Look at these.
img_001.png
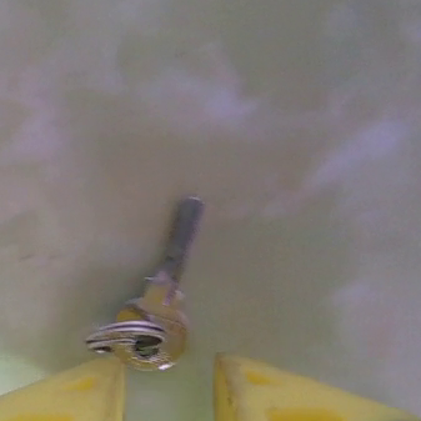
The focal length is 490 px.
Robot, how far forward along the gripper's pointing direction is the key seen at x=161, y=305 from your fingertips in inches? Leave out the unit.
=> 0.3
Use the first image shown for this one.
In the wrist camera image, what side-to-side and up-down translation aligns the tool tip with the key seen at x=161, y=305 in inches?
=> 0.1 left, then 0.4 up
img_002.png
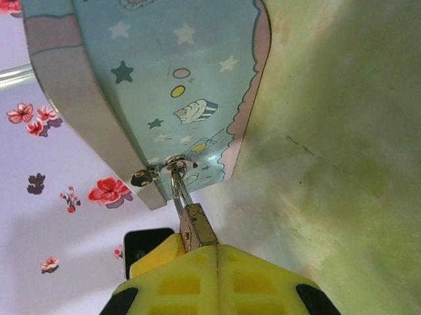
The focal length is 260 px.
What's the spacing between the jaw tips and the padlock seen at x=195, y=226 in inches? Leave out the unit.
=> 0.6
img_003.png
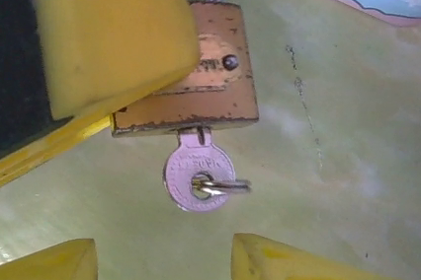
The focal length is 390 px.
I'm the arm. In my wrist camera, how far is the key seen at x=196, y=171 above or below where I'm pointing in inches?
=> 1.1 up
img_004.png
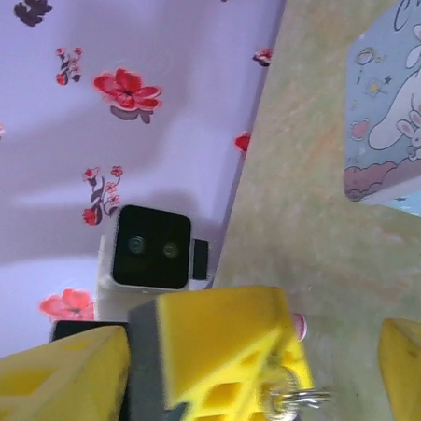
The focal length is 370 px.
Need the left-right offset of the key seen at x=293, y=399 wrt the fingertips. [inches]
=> 0.5 right
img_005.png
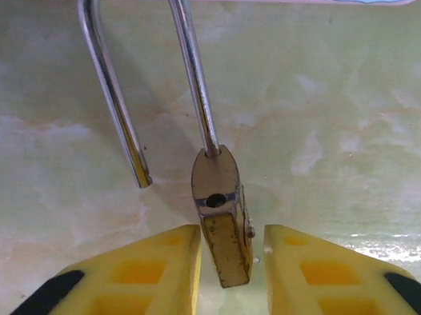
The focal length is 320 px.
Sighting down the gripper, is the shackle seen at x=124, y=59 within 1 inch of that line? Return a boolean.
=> false
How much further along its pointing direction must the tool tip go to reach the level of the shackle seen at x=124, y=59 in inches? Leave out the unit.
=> 1.3
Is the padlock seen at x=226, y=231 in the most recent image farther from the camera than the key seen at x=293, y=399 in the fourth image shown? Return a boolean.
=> false
